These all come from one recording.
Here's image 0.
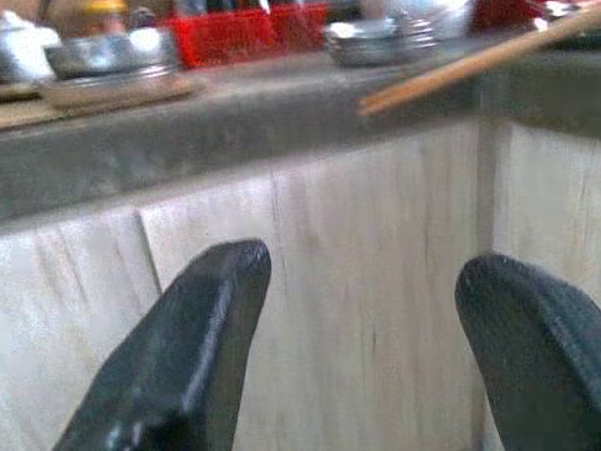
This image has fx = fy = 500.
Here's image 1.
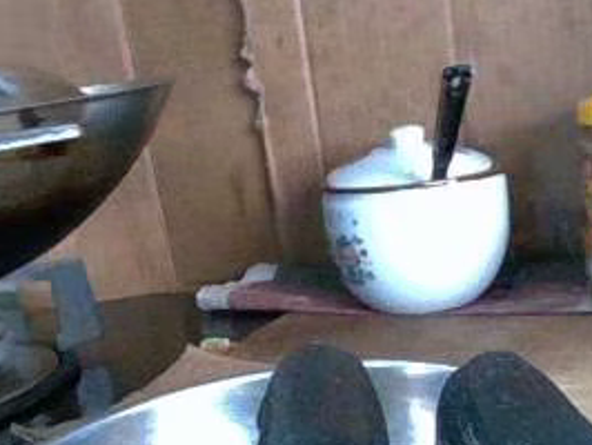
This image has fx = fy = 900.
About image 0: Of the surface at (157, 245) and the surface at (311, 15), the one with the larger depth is the surface at (311, 15).
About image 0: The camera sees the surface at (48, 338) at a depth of 22.0 in.
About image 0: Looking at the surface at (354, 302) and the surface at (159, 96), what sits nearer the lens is the surface at (159, 96).
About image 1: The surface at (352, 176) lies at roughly 21.9 in from the camera.
